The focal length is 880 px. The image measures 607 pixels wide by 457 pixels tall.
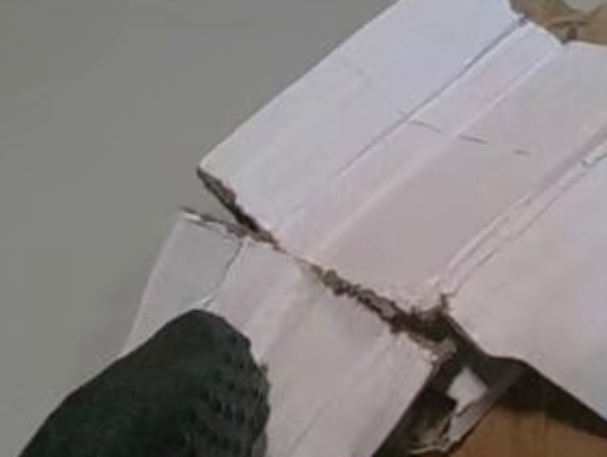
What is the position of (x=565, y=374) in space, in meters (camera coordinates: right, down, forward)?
(0.029, 0.016, 0.092)

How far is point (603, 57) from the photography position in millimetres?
121

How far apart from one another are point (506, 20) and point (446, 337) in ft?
0.199

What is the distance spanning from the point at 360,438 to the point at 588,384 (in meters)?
0.027

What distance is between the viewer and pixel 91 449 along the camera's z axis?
0.245 ft

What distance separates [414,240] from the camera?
109 mm

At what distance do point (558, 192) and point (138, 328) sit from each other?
0.068 metres

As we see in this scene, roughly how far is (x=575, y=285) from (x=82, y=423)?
0.174 ft

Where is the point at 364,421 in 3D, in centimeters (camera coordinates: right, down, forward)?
(0.7, 2.2, 10.1)

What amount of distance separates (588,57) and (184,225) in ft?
0.221

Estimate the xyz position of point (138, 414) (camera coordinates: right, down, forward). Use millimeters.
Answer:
(-14, 17, 79)

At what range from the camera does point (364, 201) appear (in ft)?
0.397

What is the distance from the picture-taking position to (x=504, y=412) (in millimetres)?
101

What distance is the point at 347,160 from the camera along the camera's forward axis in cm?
13.0

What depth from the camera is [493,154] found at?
0.376ft

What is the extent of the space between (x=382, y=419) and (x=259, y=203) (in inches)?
1.70

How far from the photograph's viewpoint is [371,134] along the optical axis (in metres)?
0.132

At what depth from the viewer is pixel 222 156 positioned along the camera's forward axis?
144 millimetres
